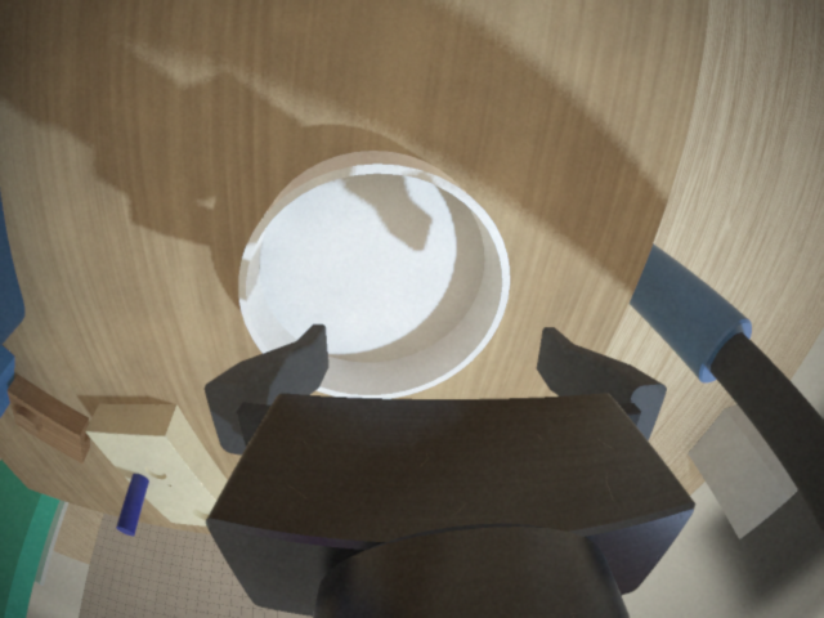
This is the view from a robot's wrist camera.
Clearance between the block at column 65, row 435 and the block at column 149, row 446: 3 centimetres
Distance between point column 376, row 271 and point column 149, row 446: 23 centimetres
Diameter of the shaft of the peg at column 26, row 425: 3 centimetres
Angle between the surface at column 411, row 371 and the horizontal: 90 degrees
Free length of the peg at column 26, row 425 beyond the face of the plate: 1 centimetre
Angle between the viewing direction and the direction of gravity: 35 degrees
